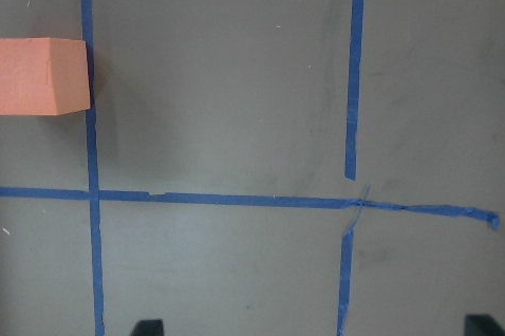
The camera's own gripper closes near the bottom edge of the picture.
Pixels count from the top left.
1. What lateral offset separates the orange block from the gripper's fingertips?
Close to 20.4 centimeters left.
2. How far in front of the tool tip does the orange block sit along the gripper's pointing direction, ignoring sideways offset?
Looks like 24.2 centimeters.
3. Point the gripper at the orange block: going by the camera picture, up or down?
Camera frame says up.
